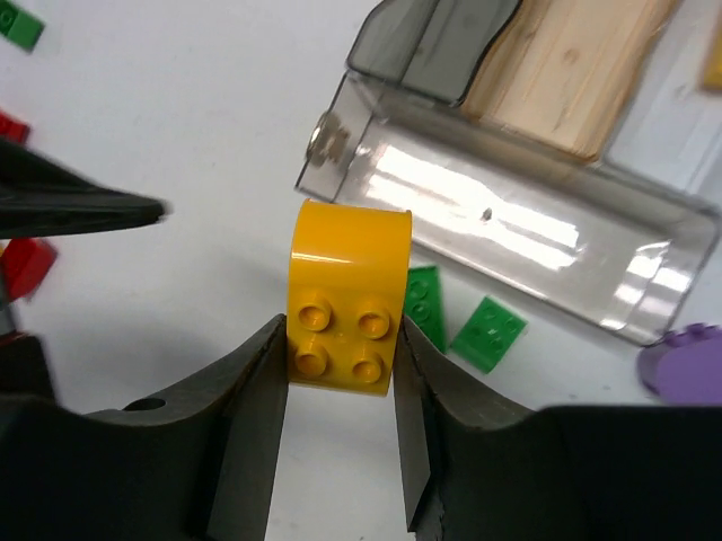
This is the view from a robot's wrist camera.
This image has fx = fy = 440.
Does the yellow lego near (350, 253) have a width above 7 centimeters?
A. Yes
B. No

B

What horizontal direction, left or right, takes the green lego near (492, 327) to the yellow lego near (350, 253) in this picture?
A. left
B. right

A

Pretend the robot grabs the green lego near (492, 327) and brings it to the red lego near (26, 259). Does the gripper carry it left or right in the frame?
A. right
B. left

B

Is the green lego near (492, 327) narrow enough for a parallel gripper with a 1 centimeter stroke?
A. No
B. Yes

A

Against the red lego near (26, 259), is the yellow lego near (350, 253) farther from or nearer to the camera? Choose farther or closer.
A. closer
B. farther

A

